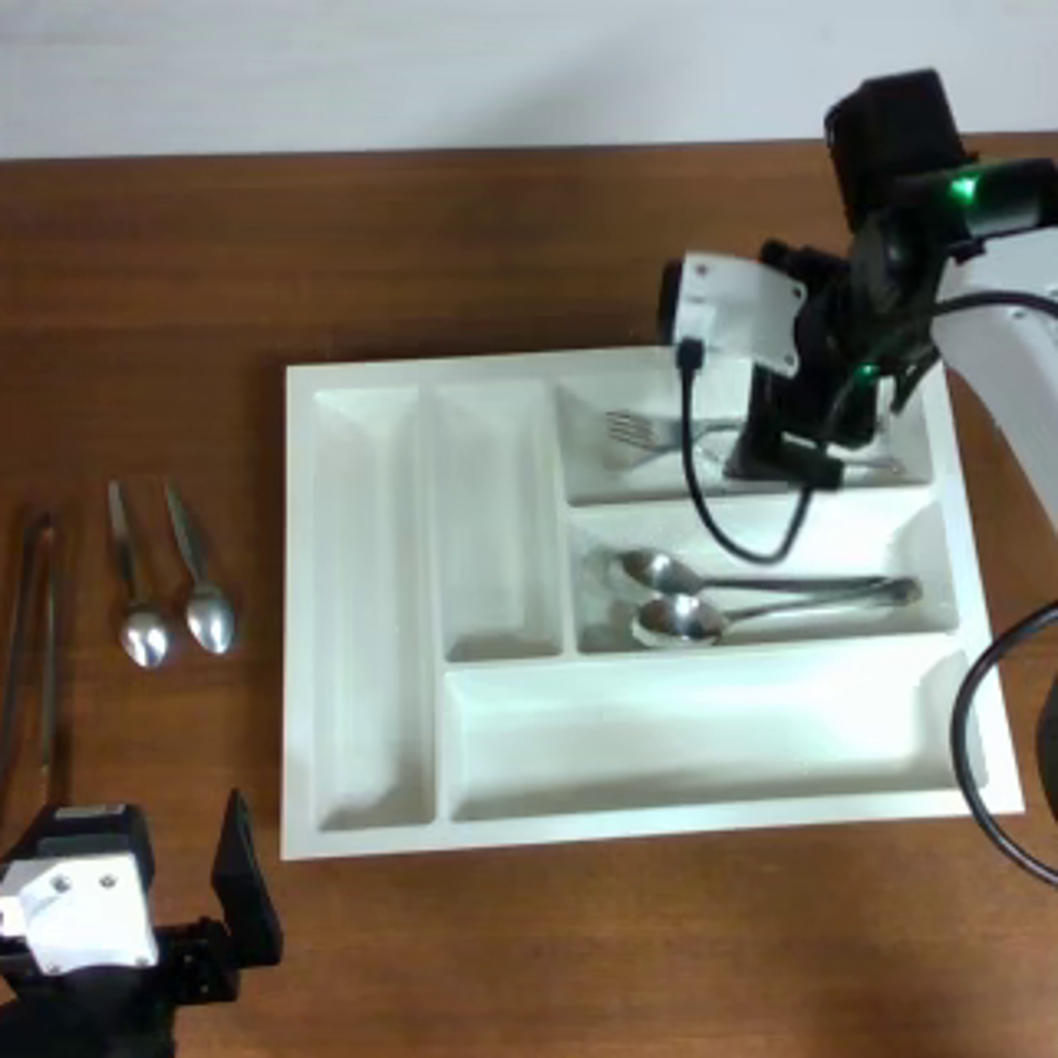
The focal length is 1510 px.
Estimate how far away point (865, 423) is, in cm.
82.2
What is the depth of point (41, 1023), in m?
0.599
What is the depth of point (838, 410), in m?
0.817
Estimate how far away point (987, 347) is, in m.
0.630
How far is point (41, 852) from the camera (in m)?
0.776
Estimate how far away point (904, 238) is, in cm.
65.9
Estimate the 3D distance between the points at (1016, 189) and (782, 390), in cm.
18.5
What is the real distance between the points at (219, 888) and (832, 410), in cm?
40.2
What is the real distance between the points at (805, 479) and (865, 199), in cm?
15.7
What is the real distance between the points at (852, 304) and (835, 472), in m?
0.112
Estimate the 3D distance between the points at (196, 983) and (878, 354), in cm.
46.1
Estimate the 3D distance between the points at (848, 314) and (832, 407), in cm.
6.5
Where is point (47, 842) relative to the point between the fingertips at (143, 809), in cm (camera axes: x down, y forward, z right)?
1.6, -0.8, -4.7
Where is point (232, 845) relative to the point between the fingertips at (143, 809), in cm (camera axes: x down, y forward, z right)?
1.1, -4.8, 5.7
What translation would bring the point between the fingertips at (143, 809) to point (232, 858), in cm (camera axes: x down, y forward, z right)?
1.5, -5.8, 6.0
